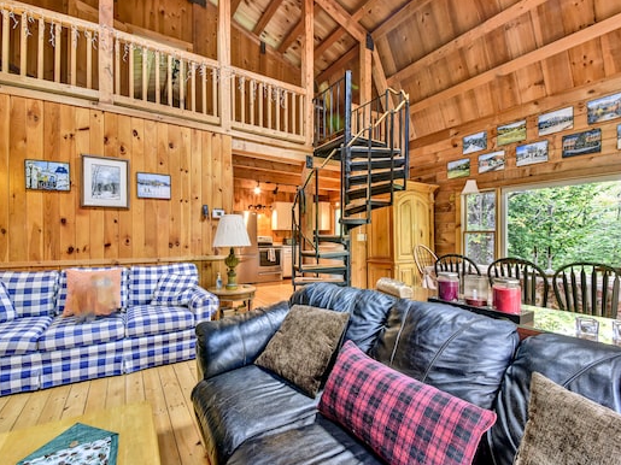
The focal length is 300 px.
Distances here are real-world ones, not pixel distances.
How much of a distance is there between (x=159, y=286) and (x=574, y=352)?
3.12 m

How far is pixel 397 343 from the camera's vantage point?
139 centimetres

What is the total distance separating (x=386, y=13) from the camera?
4930 mm

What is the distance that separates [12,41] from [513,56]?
6.75 meters

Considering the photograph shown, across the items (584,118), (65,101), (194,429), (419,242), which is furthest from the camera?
(419,242)

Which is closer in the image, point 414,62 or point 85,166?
point 85,166

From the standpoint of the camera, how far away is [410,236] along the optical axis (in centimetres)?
489

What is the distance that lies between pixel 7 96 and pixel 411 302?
3.99 metres

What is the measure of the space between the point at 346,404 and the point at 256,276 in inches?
221

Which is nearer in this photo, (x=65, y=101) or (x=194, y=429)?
(x=194, y=429)

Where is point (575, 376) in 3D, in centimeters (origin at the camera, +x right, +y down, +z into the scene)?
(75, 41, 95)

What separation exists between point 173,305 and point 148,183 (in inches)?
57.7

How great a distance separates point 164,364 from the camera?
2664 mm

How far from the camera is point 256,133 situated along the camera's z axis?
427cm

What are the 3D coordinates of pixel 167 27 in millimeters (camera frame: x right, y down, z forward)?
(-2539, -3607, 5111)

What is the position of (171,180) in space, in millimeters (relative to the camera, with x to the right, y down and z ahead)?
(-1696, -636, 3546)

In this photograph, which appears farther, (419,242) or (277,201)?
(277,201)

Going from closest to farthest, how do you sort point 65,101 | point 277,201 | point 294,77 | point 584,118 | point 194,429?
point 194,429 → point 65,101 → point 584,118 → point 294,77 → point 277,201

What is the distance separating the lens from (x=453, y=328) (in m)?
1.27

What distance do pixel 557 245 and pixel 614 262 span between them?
22.3 inches

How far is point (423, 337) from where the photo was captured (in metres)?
1.31

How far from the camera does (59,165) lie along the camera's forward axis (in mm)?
2923

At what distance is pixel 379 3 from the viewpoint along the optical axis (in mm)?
4795
